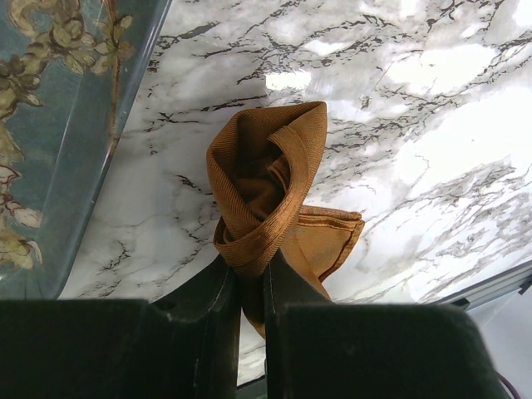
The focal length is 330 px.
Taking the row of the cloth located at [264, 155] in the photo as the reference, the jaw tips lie below it.
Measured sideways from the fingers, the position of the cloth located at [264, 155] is 5 mm right.
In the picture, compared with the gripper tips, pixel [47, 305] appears lower.
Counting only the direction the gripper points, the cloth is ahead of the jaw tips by 17 mm.
